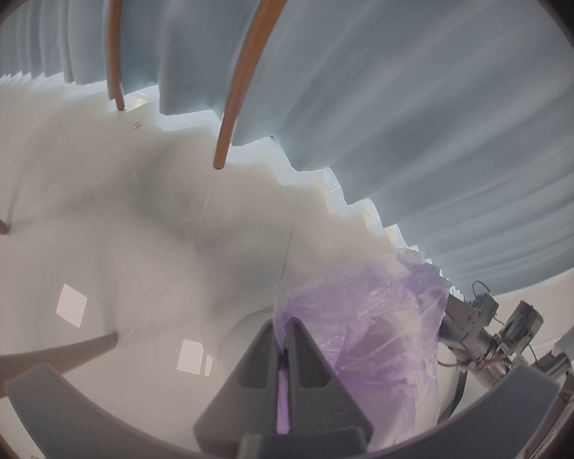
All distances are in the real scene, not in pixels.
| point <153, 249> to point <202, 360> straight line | 22 cm |
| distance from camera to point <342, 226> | 54 cm |
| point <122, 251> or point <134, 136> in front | point <122, 251> |
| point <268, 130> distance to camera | 42 cm |
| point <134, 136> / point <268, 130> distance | 34 cm |
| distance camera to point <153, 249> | 27 cm |
